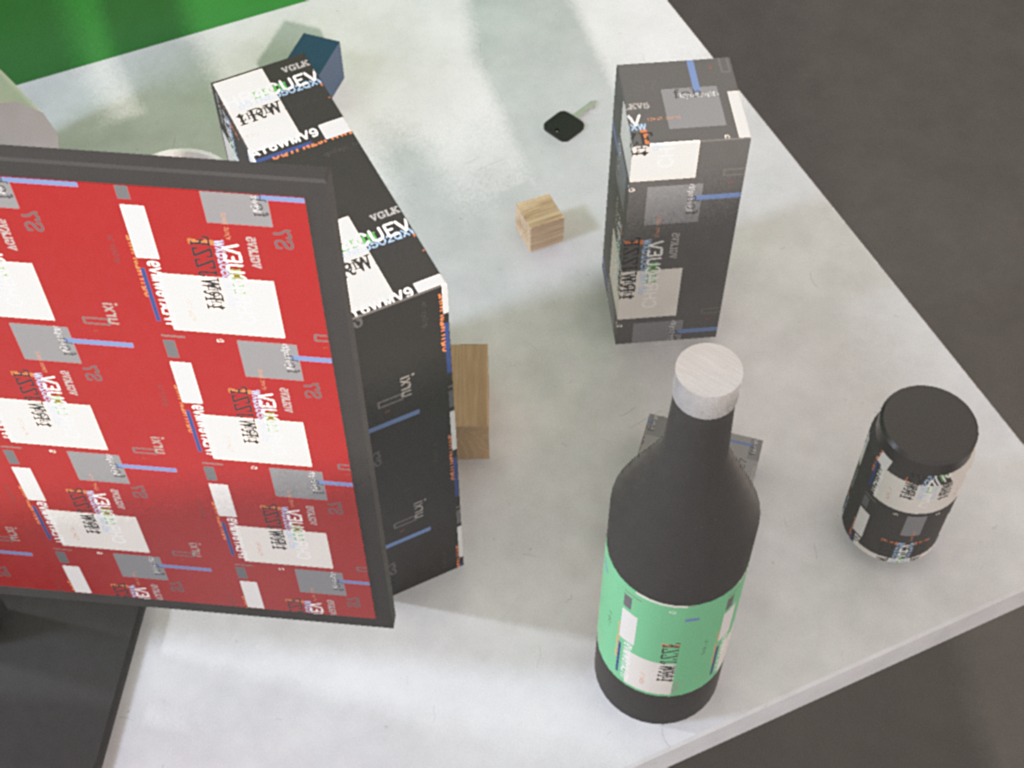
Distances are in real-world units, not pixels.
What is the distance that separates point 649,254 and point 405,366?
272 mm

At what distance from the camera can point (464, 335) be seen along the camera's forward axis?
1.039 m

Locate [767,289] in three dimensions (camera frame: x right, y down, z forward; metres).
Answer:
(0.186, -0.069, 1.064)

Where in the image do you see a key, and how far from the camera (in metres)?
(567, 123), 1.162 metres

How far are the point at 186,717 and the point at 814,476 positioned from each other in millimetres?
430

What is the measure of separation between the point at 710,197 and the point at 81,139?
0.530m

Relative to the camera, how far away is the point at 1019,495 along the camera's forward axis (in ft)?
3.146

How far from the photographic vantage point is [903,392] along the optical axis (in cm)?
86.5

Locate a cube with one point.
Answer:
(539,222)

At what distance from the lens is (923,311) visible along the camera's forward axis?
1.926 meters

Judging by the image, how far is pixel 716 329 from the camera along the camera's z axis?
1.030 meters

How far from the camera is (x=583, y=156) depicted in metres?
1.145

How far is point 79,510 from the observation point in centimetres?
72.0

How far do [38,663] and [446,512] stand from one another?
0.864ft

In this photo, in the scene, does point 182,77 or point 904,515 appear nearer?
point 904,515

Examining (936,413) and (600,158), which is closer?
(936,413)

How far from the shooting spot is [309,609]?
30.83 inches

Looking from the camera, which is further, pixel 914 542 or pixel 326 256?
pixel 914 542

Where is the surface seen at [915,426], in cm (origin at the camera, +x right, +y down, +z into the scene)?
(23.5, 2.5, 85.1)
